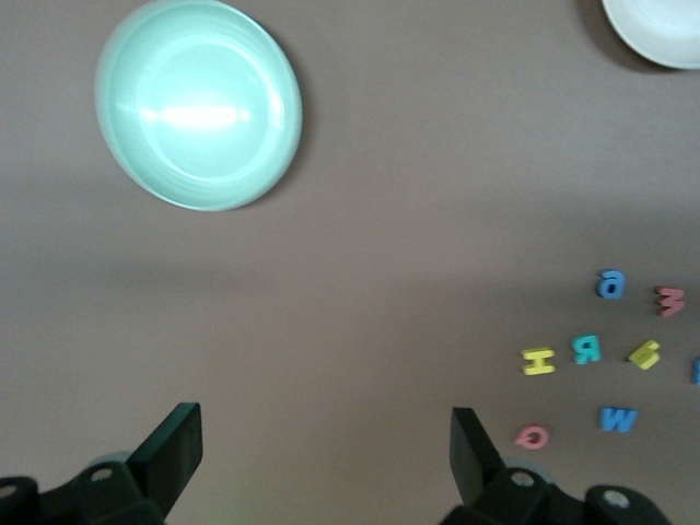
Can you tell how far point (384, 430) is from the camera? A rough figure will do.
Around 53 cm.
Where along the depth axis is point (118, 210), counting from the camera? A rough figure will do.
Estimated at 47 cm.
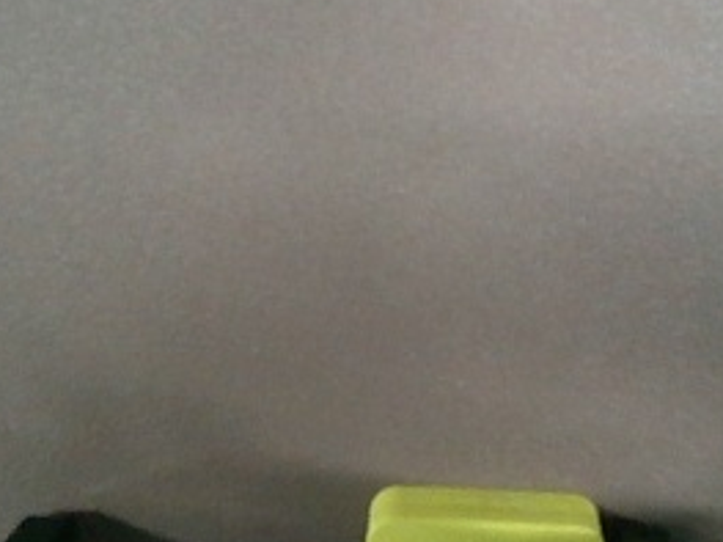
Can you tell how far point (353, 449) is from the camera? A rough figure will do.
Around 15 cm.
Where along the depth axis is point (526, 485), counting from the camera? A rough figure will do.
Estimated at 15 cm.
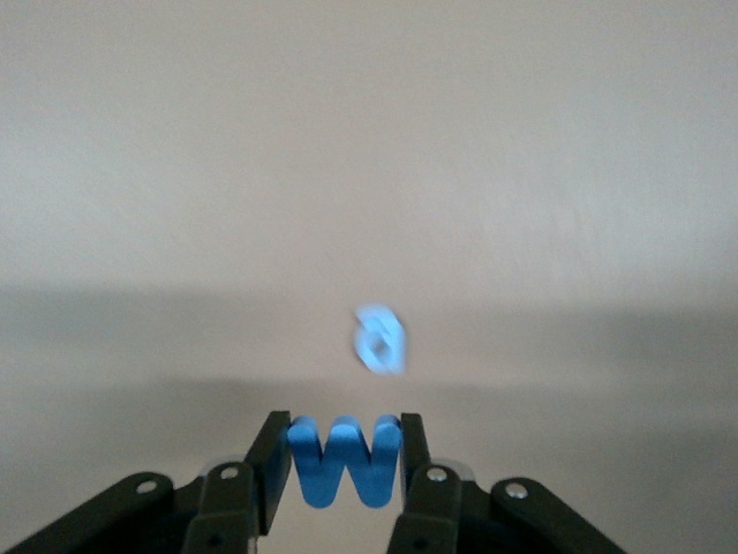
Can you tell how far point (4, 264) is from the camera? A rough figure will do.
Around 24 cm.
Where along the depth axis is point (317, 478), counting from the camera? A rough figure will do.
Estimated at 15 cm.
